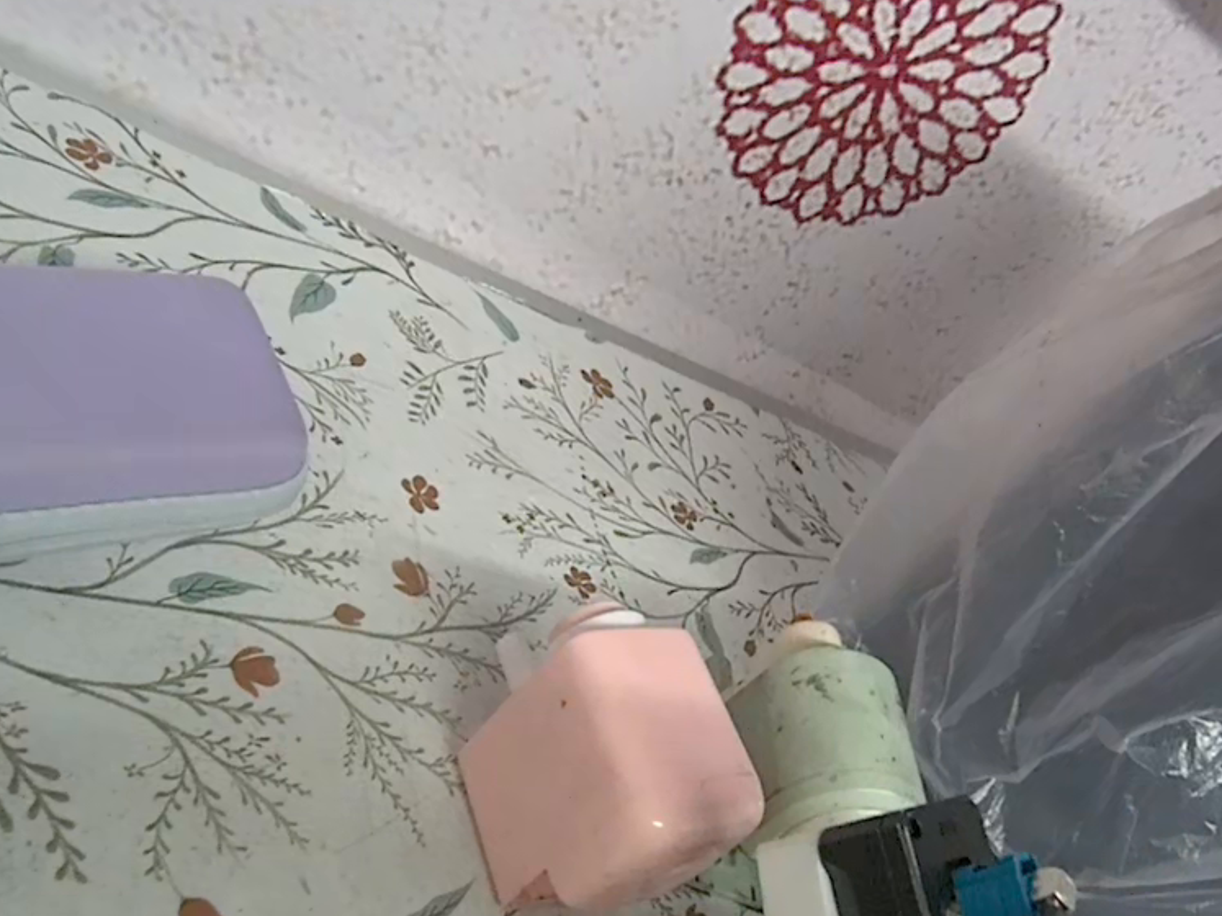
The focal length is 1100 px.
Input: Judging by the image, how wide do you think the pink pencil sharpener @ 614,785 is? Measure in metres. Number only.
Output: 0.086
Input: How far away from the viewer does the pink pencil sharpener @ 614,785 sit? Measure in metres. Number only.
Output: 0.300
